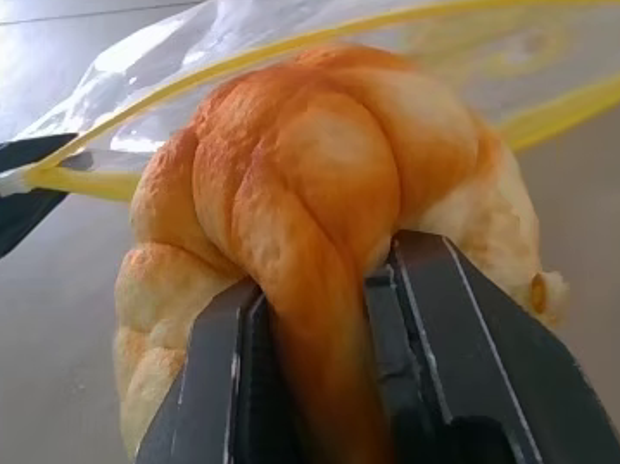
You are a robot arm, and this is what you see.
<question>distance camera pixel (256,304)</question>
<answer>Roughly 7.9 cm</answer>
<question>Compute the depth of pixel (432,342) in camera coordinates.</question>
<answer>Roughly 6.6 cm</answer>
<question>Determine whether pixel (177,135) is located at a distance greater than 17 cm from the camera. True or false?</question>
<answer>False</answer>
